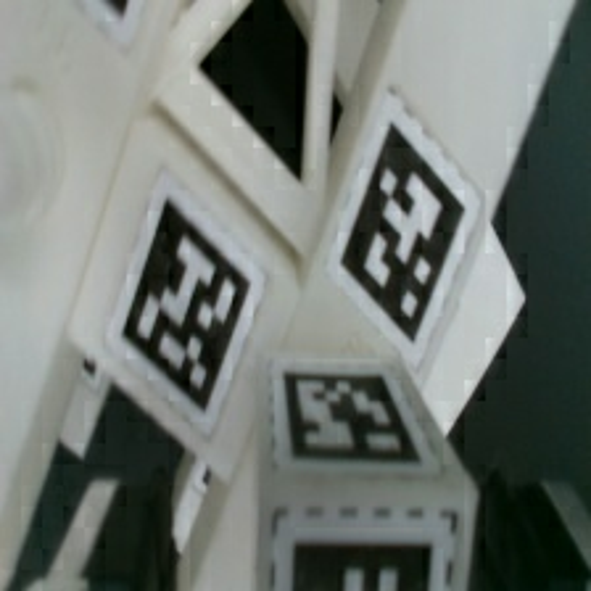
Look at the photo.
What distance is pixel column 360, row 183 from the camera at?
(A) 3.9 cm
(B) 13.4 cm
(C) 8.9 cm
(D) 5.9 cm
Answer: (C)
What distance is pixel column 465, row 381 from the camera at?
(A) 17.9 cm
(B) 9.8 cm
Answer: (A)
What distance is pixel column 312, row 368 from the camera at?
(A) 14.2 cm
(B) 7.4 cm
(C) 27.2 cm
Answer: (B)
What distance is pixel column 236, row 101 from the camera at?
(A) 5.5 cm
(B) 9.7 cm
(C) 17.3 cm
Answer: (C)
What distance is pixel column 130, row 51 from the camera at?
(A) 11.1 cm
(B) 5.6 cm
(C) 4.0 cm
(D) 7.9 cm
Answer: (D)
